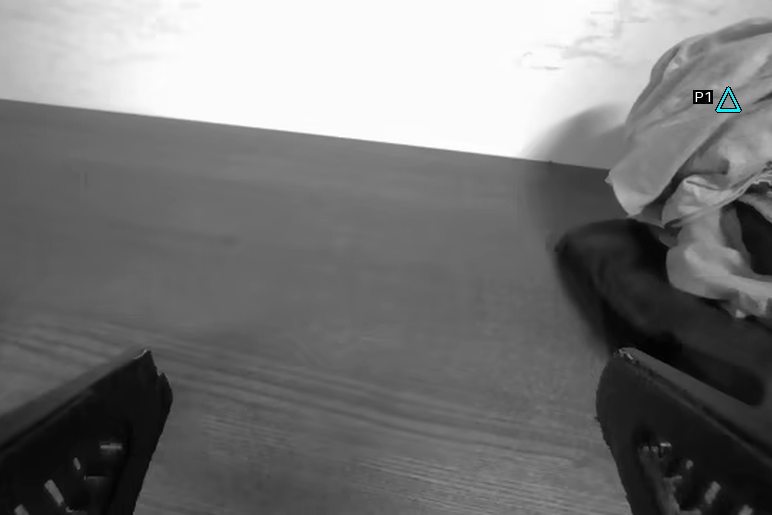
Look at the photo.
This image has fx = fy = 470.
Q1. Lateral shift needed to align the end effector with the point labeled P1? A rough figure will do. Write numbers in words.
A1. Twenty-three centimetres right

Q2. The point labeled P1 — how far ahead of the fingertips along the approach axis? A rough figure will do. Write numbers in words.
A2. Twenty-five centimetres

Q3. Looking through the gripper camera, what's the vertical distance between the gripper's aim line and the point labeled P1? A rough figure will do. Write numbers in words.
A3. Four centimetres up

